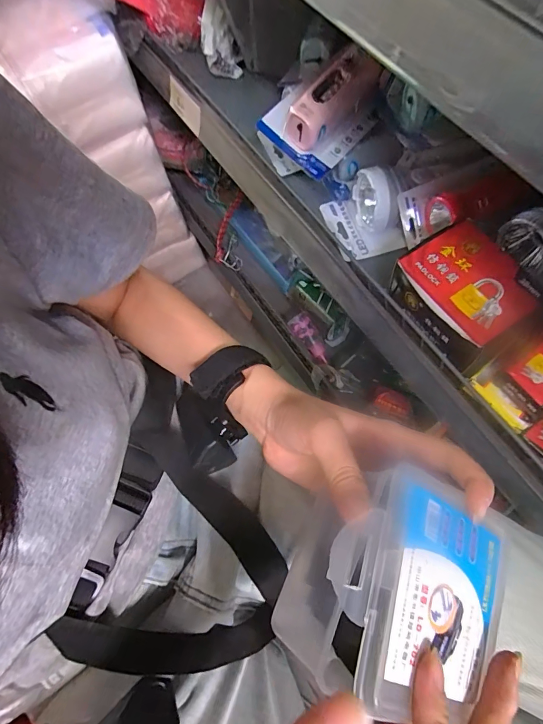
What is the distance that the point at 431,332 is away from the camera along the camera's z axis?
0.35m

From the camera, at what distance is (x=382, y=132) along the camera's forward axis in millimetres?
479

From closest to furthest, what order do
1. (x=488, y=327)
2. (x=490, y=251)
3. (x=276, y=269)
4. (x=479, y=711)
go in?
(x=479, y=711)
(x=488, y=327)
(x=490, y=251)
(x=276, y=269)

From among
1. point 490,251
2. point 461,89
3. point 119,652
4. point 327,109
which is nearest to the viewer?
point 461,89

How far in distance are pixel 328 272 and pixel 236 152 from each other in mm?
227

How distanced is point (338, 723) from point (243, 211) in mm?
847

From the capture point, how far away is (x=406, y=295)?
35.8 cm

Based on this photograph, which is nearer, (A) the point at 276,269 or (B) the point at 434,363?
(B) the point at 434,363

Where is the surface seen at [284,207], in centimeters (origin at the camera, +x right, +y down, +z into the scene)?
(2.0, -18.9, 50.3)

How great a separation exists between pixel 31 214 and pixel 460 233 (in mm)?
343

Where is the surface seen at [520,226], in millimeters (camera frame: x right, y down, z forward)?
(255, -135, 380)

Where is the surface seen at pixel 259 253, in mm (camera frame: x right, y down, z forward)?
(-19, -209, 792)

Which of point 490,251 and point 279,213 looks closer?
point 490,251

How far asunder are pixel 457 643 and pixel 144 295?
31.7 cm

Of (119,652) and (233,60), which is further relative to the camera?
(233,60)

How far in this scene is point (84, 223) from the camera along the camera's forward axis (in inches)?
8.73

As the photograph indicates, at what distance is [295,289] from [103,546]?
0.55 metres

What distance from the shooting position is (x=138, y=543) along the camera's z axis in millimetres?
256

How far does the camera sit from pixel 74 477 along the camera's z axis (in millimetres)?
207

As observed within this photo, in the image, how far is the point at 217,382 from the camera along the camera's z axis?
0.27 meters

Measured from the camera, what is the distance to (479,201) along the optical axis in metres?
0.39

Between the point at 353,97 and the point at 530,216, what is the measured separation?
0.24m

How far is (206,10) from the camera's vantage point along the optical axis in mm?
611
